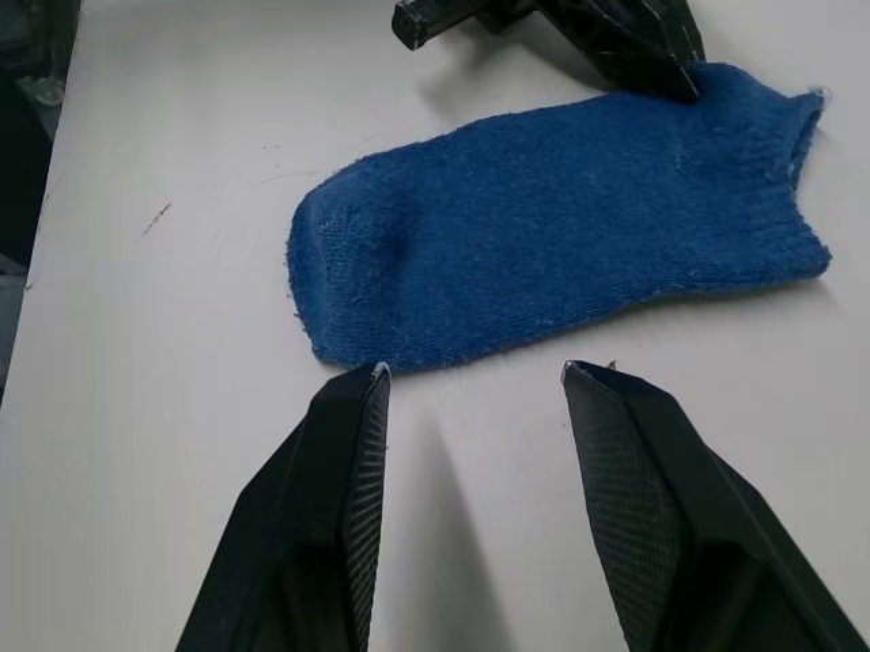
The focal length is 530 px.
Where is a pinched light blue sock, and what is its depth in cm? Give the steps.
Position in the image: (499, 234)
Opposite edges: (292, 283), (802, 160)
Size in the image = √((802 - 292)² + (283 - 160)²) = 525 px
Real size ≈ 15.4 cm
Depth = focal length · real size / size in the image = 530 · 15.4 / 525 = 15.5 cm
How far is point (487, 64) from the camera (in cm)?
19.3
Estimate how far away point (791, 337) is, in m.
0.133
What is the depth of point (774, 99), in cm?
16.1
